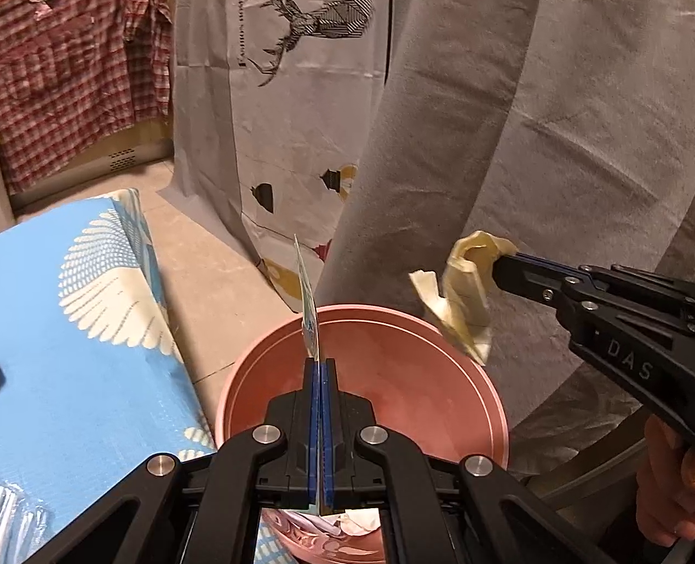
The front-to-back separation from the surface at (x=562, y=312) back to the surface at (x=85, y=384) is 61 mm.
From the viewpoint, the surface at (x=334, y=354) is farther than the surface at (x=187, y=399) by approximately 157 mm.
The straight-line distance between the surface at (x=562, y=312) and the surface at (x=108, y=290) is 325 mm.
Weighing the surface at (x=414, y=266) against the surface at (x=108, y=290) for camera distance, the nearer is the surface at (x=108, y=290).
The direct distance between the surface at (x=187, y=399) and the surface at (x=85, y=384) works out to 83 mm.
The image puts the surface at (x=549, y=89) at a depth of 215 mm.
